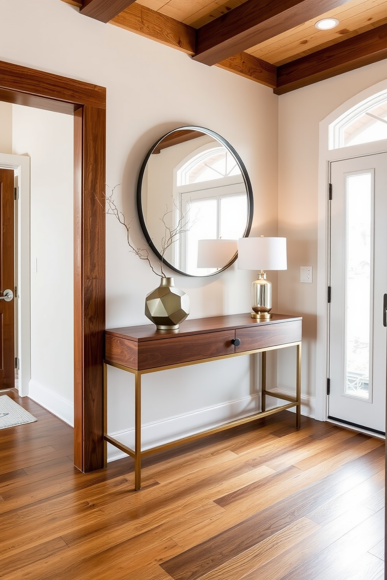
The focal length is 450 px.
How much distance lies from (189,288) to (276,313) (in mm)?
937

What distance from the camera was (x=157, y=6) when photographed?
108 inches

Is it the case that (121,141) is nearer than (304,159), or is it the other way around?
(121,141)

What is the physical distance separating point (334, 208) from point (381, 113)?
2.32 ft

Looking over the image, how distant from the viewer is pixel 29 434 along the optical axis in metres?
3.18

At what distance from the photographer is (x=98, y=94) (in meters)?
2.57

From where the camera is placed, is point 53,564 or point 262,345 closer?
point 53,564

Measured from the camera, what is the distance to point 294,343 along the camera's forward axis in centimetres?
326

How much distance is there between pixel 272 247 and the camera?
3.10m

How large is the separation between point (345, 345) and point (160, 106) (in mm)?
2122

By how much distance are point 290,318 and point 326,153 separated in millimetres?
1266

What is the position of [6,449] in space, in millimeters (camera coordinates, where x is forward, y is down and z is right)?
(2918, 1036, -1211)

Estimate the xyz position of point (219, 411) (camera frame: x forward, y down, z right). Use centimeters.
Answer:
(332, 90, 19)

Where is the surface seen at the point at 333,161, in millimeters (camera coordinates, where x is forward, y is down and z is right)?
(3330, -949, 1038)

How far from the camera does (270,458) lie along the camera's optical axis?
281cm

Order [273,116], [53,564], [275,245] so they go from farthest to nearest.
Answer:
[273,116] → [275,245] → [53,564]

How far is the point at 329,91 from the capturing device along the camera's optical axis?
11.0ft

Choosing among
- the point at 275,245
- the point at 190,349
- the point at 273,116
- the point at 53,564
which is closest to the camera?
the point at 53,564

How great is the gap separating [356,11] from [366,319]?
6.49 ft

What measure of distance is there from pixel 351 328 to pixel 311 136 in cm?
150

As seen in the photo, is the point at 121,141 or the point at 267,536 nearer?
the point at 267,536

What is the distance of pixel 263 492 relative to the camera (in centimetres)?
239

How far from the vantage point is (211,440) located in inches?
122
